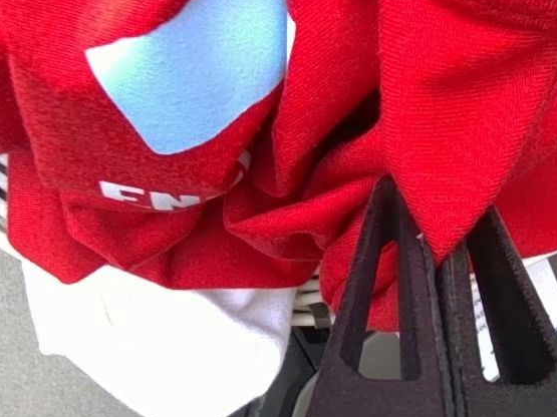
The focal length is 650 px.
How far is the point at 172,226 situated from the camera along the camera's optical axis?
155 mm

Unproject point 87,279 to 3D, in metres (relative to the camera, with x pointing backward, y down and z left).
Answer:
(-0.193, 0.020, 0.053)

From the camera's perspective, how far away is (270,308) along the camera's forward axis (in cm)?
20.8

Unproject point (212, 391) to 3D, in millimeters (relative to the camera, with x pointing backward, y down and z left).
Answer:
(-211, 58, 21)

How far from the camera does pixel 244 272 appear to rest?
184 millimetres

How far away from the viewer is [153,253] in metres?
0.166

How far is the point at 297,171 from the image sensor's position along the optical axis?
0.131 meters

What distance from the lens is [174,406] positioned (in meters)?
0.213

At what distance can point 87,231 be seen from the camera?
154mm

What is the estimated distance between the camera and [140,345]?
0.203 metres

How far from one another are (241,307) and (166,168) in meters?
0.091

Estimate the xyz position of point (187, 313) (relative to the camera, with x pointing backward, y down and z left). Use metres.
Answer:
(-0.198, 0.031, 0.027)

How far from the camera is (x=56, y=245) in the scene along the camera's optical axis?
0.554ft
